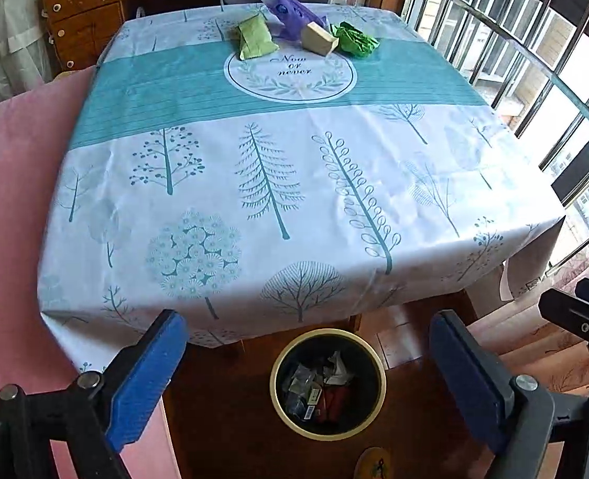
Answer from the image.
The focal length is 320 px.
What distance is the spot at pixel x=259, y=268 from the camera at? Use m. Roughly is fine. 0.27 meters
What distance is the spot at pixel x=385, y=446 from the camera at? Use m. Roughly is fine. 0.75 meters
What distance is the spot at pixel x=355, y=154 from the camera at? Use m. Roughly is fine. 0.35 meters
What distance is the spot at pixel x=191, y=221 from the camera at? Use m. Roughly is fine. 0.29 meters
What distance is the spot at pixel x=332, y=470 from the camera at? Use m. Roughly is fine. 0.71 meters
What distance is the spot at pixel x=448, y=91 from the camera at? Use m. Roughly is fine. 0.46 meters
